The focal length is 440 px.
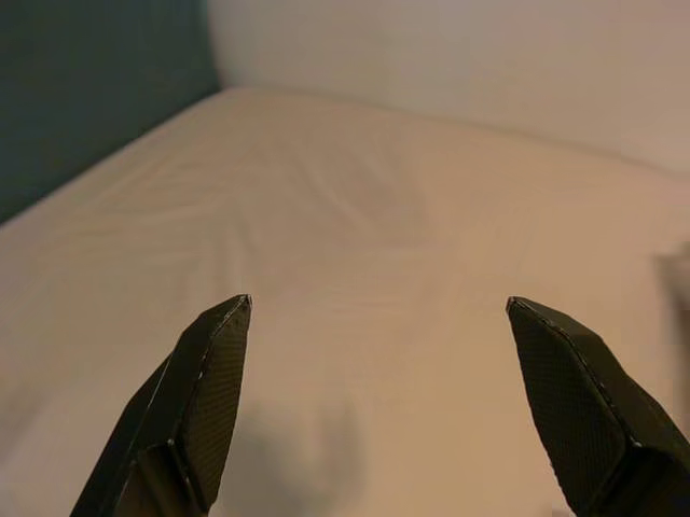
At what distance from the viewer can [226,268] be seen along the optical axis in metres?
0.55

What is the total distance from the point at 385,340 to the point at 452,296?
0.324 ft

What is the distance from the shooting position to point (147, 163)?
0.80 meters

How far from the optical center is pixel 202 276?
0.55 metres

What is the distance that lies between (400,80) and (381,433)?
2.213 ft

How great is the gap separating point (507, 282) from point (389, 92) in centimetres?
50.5

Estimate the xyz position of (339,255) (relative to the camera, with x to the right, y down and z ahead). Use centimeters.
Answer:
(-0.9, 0.3, 55.5)

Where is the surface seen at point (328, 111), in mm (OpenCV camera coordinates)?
(-35, -280, 865)

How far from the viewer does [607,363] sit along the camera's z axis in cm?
7.9

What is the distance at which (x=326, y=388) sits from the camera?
417 millimetres

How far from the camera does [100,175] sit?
2.567ft

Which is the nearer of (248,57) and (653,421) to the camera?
(653,421)

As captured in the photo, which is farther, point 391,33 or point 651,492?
point 391,33

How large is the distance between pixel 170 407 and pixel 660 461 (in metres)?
0.07

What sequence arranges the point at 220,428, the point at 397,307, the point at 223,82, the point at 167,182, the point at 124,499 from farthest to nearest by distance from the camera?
the point at 223,82, the point at 167,182, the point at 397,307, the point at 220,428, the point at 124,499

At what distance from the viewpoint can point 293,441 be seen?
382 millimetres

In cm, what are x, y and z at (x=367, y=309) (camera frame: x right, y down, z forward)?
(2.3, 6.2, 48.6)

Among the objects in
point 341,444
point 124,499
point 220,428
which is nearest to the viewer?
point 124,499

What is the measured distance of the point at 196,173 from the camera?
77.2cm

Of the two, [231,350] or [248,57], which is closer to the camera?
[231,350]

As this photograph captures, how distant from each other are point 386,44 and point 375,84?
76 millimetres

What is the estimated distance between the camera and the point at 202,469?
75mm

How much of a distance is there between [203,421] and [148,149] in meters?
0.85
